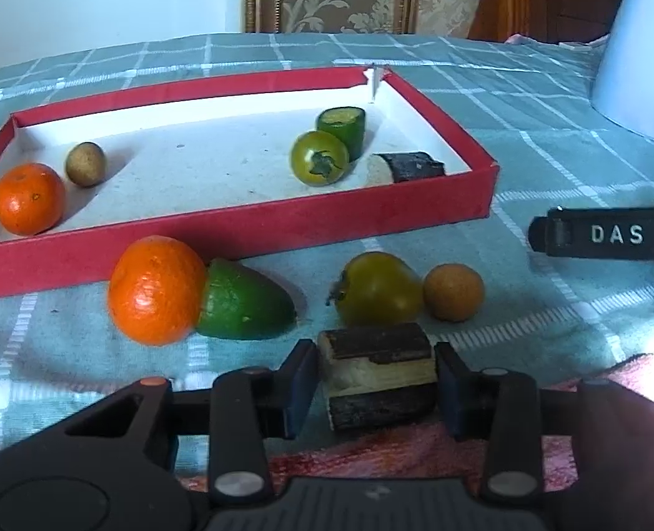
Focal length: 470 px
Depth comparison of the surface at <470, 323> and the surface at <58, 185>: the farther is the surface at <58, 185>.
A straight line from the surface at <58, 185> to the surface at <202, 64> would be 321 millimeters long.
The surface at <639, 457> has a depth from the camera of 58 millimeters.
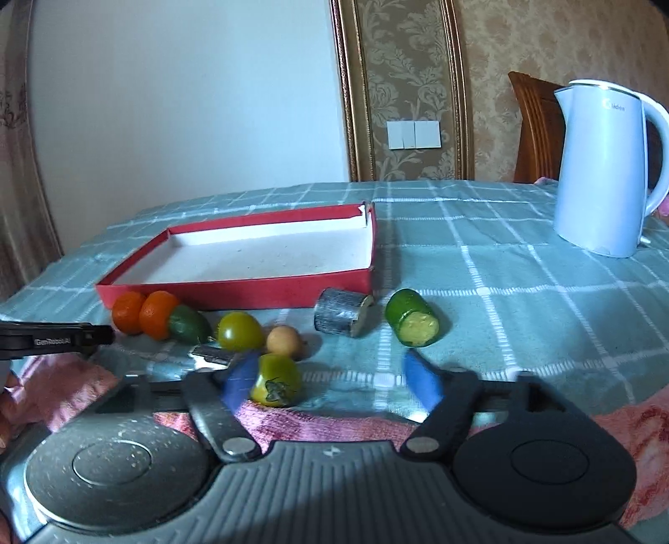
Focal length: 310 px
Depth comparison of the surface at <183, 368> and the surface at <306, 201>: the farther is the surface at <306, 201>.
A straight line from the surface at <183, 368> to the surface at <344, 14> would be 963 millimeters long.
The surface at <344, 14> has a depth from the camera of 667 millimeters.
